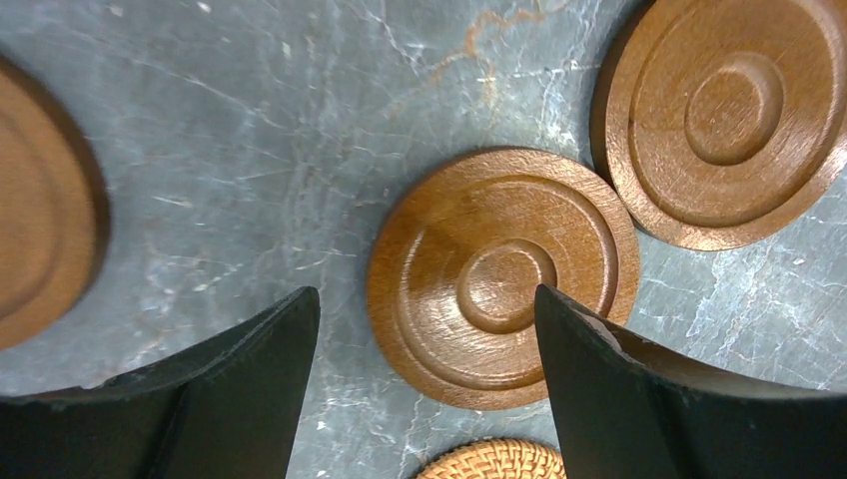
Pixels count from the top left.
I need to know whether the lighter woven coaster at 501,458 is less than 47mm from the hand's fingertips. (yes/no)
No.

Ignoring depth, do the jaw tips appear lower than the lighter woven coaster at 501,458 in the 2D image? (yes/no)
No.

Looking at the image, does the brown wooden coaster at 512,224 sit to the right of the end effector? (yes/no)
Yes.

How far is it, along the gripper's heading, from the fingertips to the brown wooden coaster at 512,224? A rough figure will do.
About 0.03m.

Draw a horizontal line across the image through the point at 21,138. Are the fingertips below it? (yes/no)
Yes.

